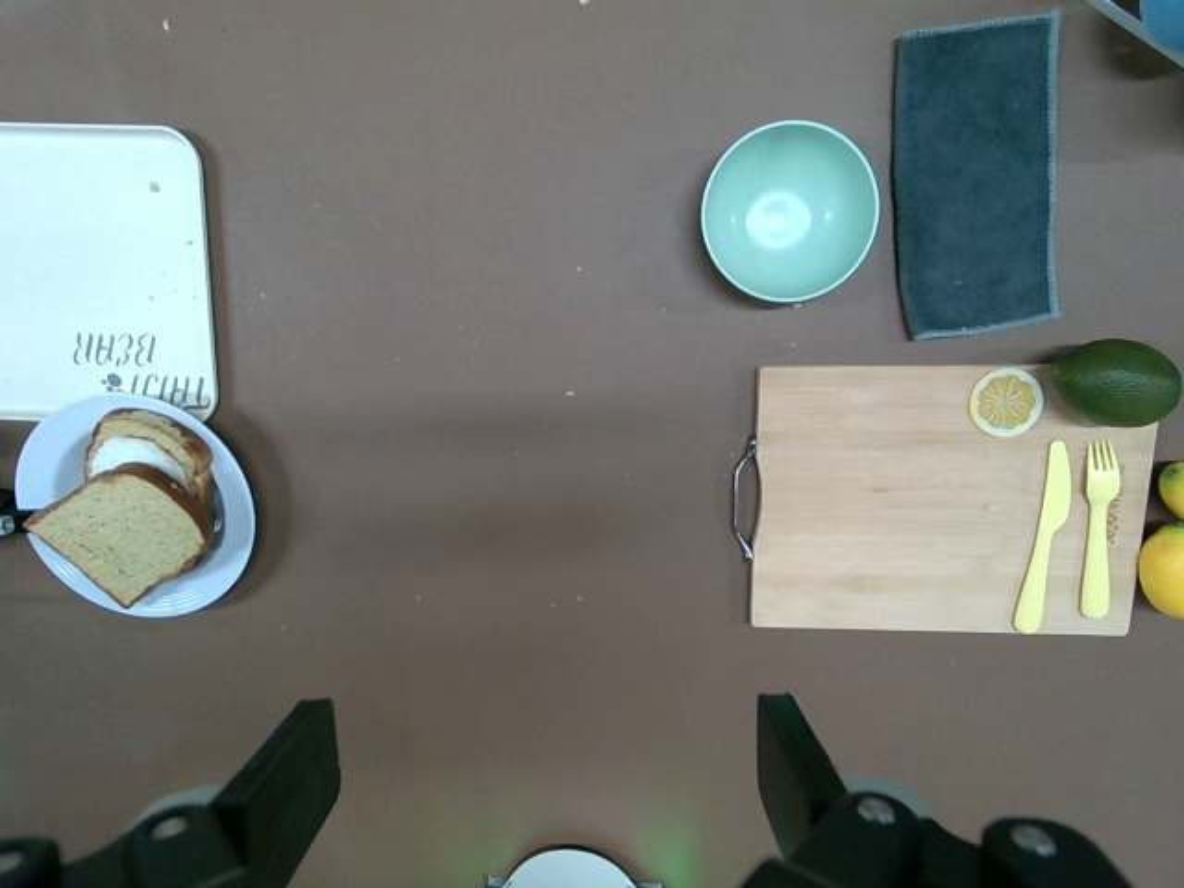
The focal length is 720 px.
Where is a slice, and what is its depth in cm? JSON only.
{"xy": [130, 528], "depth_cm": 62.0}
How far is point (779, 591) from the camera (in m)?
0.648
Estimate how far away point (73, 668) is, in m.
0.738
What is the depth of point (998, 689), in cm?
65.4
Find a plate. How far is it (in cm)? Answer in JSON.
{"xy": [56, 448], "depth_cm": 66.0}
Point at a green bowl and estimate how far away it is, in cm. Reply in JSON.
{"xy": [790, 198], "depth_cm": 58.2}
